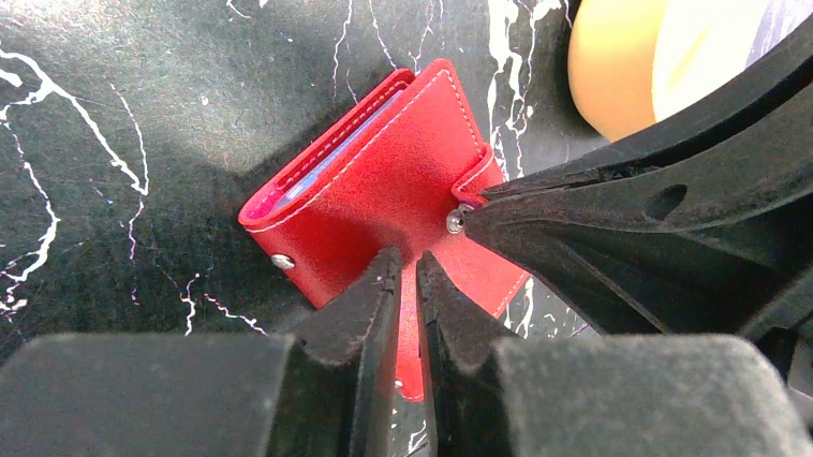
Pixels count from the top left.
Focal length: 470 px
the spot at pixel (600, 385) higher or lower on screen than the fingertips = lower
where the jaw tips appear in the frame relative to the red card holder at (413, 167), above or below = below
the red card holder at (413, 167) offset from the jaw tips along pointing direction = 2 centimetres
